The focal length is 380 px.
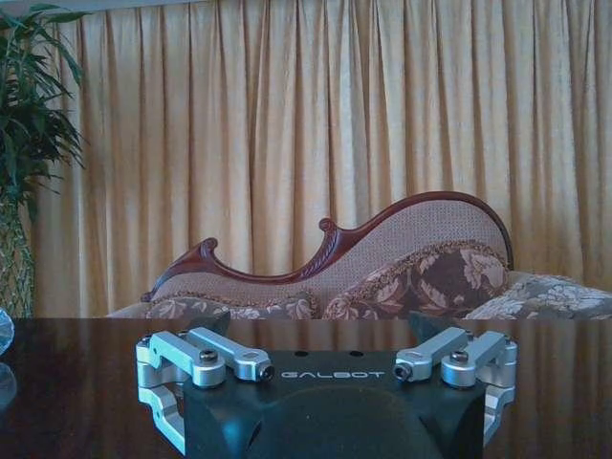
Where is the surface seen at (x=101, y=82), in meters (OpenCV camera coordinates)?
(-1.281, -0.957, 2.383)

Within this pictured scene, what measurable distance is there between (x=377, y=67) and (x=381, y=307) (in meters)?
1.525

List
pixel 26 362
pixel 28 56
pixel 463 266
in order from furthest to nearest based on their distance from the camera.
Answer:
pixel 28 56 > pixel 463 266 > pixel 26 362

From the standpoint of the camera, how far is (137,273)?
240.2 cm

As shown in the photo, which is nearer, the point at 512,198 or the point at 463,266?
the point at 463,266

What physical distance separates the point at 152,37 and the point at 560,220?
2695 millimetres

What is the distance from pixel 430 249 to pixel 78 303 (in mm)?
2190

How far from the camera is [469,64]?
7.156 feet

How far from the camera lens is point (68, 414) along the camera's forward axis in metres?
0.289

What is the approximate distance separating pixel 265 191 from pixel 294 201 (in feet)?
0.645

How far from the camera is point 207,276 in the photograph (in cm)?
174.7

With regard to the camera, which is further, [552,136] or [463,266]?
[552,136]

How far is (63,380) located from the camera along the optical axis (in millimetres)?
354

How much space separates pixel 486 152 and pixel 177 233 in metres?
1.929

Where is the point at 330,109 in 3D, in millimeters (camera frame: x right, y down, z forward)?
(173, -732, 2239)

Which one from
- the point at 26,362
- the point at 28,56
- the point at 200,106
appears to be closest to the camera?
the point at 26,362

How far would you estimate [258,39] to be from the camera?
7.512 ft

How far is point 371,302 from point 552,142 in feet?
5.271

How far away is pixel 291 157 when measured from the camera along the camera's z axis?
2.265 metres

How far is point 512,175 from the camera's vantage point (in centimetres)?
215.0

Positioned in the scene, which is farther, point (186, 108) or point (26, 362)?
point (186, 108)

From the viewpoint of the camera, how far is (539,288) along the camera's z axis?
125.1 centimetres

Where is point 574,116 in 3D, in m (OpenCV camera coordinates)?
(1.541, -0.653, 2.096)
